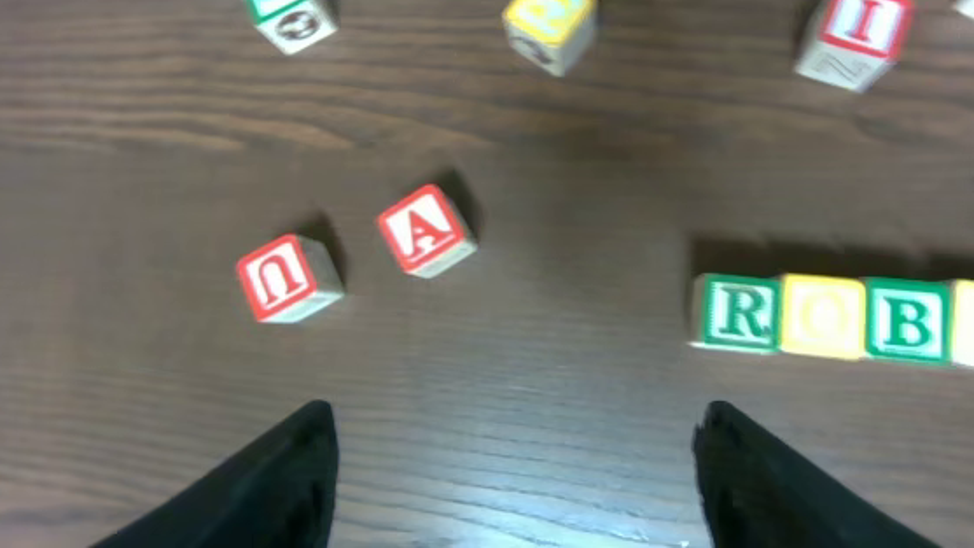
<question>Estimate how far the cube seen at [549, 13] sits to the left or right of the gripper tips.</question>
<answer>Right 0.017 m.</answer>
<question>Looking at the image, does the yellow block seen at [820, 300] sit to the right of the end effector?</question>
<answer>Yes.</answer>
<question>Is the yellow block seen at [820, 300] still farther away than 0.24 m along the line the tool tip is pointing?</question>
<answer>No.</answer>
<question>Compute the distance along the gripper's forward axis from the finger tips to the cube seen at [549, 13].</question>
<answer>0.201 m.</answer>
<question>vertical distance from gripper axis to the cube seen at [549, 13] (end-effector frame)?</question>
<answer>Up 0.049 m.</answer>
